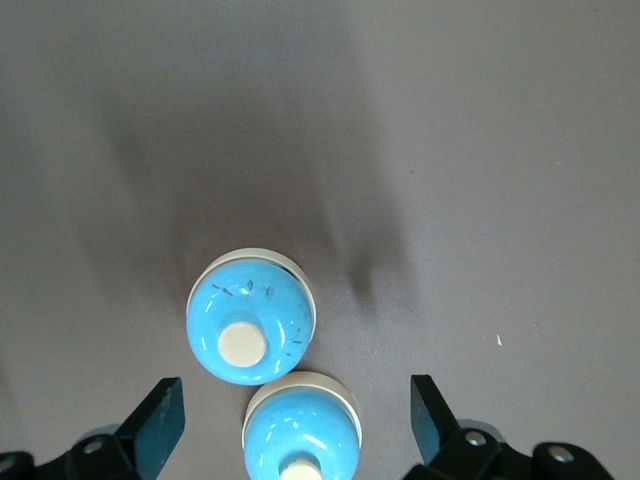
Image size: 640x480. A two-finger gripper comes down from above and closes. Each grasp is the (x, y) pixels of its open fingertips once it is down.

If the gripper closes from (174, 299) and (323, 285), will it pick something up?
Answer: Yes

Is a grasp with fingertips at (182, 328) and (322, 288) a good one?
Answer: Yes

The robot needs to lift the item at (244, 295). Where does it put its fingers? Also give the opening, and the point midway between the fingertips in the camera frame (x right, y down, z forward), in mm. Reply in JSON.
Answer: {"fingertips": [[171, 276], [332, 341]], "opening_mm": 83, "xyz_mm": [-33, 33, 185]}

